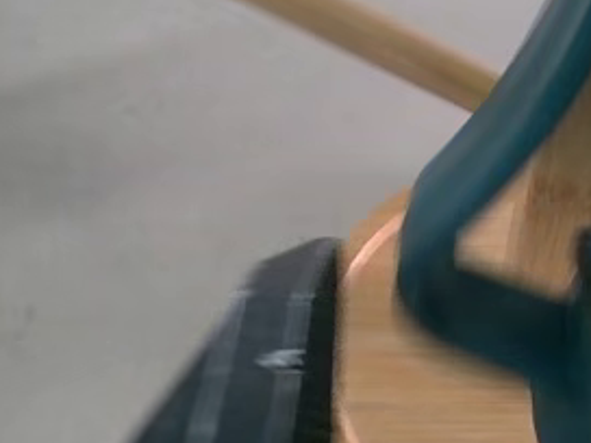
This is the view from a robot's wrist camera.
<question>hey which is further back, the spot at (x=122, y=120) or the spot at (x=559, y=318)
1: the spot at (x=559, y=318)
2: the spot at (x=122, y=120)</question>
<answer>2</answer>
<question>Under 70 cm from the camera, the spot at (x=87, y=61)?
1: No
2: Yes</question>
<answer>2</answer>
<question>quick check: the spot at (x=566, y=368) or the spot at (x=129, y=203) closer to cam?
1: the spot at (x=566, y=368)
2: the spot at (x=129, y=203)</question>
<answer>1</answer>
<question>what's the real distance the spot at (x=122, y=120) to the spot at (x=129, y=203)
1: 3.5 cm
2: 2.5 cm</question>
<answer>1</answer>
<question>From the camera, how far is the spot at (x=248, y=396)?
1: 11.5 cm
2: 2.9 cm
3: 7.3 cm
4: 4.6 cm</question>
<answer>3</answer>
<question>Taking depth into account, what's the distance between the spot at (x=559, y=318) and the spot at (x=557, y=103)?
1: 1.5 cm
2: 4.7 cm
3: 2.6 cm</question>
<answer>3</answer>
